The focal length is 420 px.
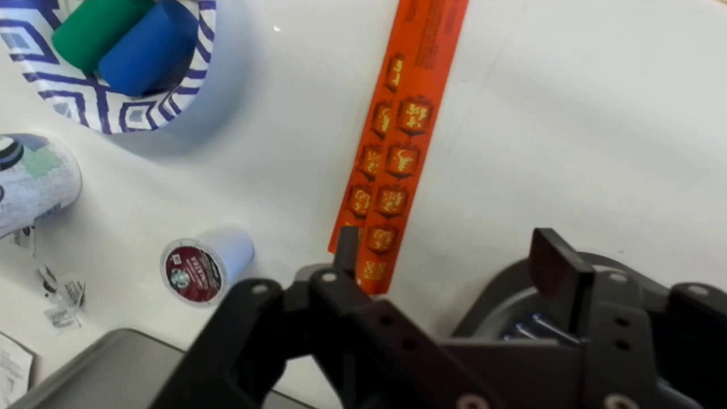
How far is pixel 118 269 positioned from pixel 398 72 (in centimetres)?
27.5

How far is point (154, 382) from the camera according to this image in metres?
0.321

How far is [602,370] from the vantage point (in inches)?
3.02

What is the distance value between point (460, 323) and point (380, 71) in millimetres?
173

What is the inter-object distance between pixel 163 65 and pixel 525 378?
0.834ft

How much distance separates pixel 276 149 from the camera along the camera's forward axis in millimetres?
275

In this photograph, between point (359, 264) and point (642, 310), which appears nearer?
point (642, 310)

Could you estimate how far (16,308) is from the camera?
38.0 cm

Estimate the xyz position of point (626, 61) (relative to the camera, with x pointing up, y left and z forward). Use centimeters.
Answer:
(7.5, -13.6, 21.7)

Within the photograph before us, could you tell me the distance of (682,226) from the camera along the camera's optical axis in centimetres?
23.8

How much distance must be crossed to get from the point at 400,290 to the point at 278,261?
0.301ft

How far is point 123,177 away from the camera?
308 mm

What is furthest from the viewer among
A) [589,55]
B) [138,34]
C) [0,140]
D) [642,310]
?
[0,140]

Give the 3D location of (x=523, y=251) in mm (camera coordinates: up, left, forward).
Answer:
(-28, -99, 261)

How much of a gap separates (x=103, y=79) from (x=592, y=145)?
30.7 centimetres

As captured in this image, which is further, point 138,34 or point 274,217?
point 274,217

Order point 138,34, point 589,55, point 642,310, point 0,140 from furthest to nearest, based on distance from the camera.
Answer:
point 0,140
point 138,34
point 589,55
point 642,310

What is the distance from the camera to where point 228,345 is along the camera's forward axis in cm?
9.2

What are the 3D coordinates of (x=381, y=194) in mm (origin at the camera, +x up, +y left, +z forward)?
(7, -10, 258)

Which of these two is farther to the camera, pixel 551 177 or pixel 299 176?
pixel 299 176

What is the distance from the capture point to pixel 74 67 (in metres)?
0.269

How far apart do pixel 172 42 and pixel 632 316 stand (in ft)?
0.839

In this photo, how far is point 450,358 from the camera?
0.080 metres
